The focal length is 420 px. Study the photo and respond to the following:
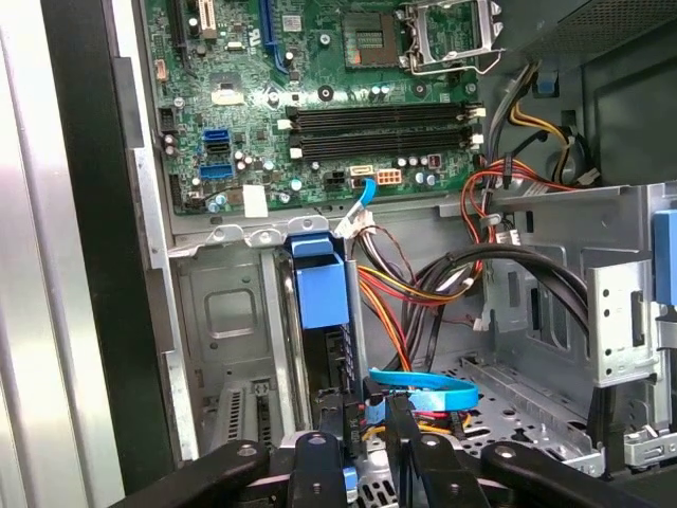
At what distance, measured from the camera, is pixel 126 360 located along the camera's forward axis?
0.152 meters

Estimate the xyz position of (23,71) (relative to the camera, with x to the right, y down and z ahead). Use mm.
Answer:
(-106, -63, 140)

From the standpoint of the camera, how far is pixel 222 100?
30.2 centimetres

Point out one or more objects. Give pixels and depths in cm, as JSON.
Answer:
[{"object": "disk", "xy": [321, 291], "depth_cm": 18.2}]

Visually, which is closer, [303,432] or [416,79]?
[303,432]

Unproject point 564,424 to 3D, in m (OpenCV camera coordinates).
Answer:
(0.132, 0.096, 0.241)

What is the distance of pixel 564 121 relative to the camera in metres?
0.369

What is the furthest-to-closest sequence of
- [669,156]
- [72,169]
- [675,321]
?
1. [669,156]
2. [675,321]
3. [72,169]

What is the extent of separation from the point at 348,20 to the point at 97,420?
1.008 feet

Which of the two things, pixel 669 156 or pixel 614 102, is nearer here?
pixel 669 156

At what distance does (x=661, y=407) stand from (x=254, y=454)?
0.745 feet

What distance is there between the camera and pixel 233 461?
0.101 m

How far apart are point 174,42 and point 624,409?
36.9cm

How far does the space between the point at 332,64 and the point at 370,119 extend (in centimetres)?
5.0

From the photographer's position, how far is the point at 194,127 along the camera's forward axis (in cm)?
29.9

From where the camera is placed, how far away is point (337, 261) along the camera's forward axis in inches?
7.37

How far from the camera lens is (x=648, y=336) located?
0.700ft

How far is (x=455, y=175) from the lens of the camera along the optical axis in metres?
0.343
